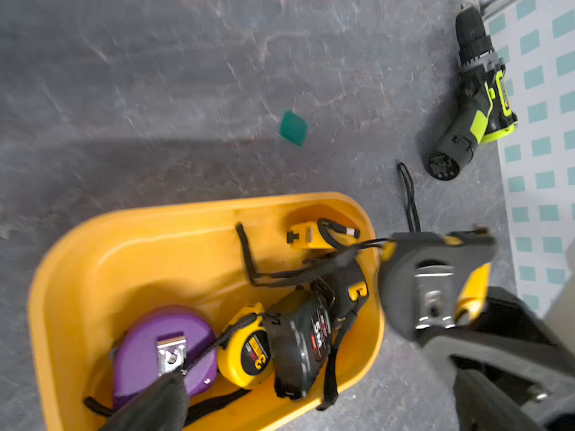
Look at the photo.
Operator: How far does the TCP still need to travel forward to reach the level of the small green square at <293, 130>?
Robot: 10.0in
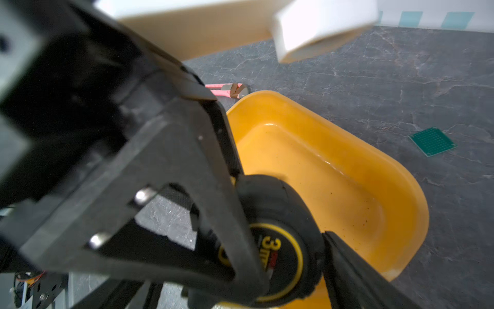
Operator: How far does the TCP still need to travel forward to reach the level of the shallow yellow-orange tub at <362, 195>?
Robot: 4.1in
